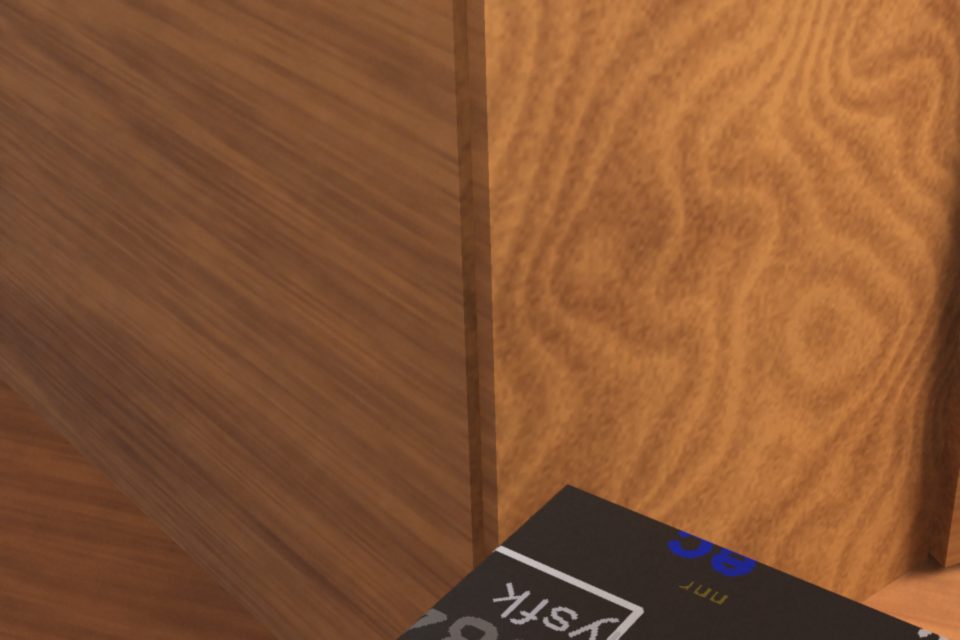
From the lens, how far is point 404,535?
0.427 m

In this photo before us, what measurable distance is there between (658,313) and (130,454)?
22.9 centimetres

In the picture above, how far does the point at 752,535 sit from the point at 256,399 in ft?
0.462

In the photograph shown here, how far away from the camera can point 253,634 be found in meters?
0.520

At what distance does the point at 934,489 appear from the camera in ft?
1.726

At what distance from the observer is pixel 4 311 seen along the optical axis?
2.013 feet

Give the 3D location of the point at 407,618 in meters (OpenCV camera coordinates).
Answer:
(-0.019, 0.077, 0.443)

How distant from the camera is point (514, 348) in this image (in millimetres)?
375

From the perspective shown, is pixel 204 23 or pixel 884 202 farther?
pixel 884 202

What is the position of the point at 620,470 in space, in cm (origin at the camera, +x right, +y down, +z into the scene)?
(3.4, 3.7, 41.8)

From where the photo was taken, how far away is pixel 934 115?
0.444m

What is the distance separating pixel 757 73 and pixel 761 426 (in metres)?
0.104

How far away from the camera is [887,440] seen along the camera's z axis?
495mm

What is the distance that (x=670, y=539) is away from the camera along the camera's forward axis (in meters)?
0.265

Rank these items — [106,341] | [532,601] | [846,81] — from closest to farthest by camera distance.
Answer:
1. [532,601]
2. [846,81]
3. [106,341]

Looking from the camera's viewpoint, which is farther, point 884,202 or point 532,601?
point 884,202

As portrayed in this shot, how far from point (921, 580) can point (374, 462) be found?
0.201 meters

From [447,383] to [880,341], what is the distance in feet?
0.481

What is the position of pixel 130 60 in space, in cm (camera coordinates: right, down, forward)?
(-9.3, -6.9, 45.5)

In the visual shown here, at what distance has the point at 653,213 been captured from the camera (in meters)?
0.387

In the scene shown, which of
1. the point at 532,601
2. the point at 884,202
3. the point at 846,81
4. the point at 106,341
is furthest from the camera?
the point at 106,341

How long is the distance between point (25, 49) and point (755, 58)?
23.4cm

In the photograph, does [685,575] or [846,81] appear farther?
[846,81]
